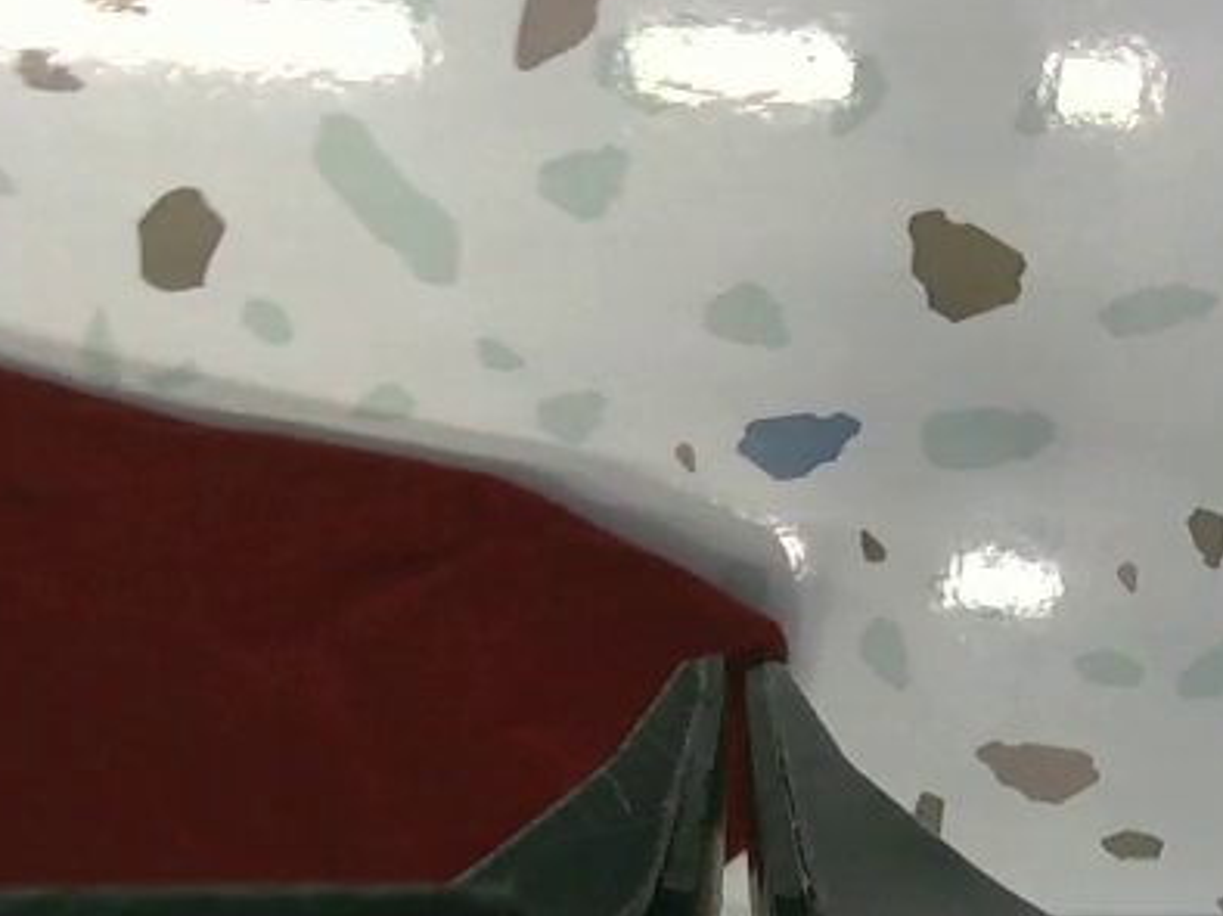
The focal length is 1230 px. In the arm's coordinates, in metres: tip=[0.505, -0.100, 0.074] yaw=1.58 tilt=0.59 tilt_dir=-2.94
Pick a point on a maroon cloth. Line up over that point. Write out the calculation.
Maroon cloth: at (57, 638)
Where the gripper would land: (780, 537)
Offset right in the picture ~ -0.139 m
Offset up in the picture ~ -0.025 m
Picture right, in the arm's axes = (cos(yaw), sin(yaw)) = (cos(1.58), sin(1.58)) = (-0.009, 1.000)
Picture up, in the arm's axes = (-sin(yaw), cos(yaw)) = (-1.000, -0.009)
Move = offset right * picture right + offset up * picture up = -0.139 * (-0.009, 1.000) + (-0.025) * (-1.000, -0.009) = (0.026, -0.139) m
Goal = tip + move = (0.505, -0.100) + (0.026, -0.139) = (0.531, -0.239) m
Length of the move = sqrt(0.026**2 + (-0.139)**2) = 0.141 m
Lined up to begin with (within 0.02 m)? 0.141 >= 0.02, so no
